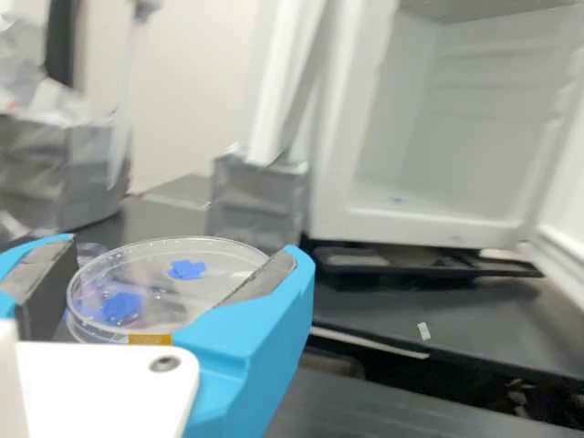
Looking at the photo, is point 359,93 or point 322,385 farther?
point 359,93

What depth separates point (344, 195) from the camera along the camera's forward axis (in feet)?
1.349

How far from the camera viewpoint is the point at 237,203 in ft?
1.220

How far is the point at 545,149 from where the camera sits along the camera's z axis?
50.2 cm

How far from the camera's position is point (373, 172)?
727 mm

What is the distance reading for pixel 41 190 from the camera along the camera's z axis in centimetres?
40.4

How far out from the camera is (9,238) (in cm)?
38.9

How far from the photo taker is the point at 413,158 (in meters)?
0.709

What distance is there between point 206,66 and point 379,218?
989mm

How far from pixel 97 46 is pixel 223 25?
1.426 ft

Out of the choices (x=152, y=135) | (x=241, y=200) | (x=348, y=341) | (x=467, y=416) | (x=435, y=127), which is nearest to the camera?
(x=467, y=416)

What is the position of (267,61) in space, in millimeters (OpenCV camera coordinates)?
(-25, -140, 355)

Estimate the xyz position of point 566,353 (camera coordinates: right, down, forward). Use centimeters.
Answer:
(23.5, 11.8, 35.0)

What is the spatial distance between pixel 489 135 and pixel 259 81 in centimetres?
38.0

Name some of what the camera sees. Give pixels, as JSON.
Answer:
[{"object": "lid", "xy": [220, 251]}]

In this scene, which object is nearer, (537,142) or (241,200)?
(241,200)

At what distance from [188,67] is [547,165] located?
3.472 ft

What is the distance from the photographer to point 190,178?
783mm
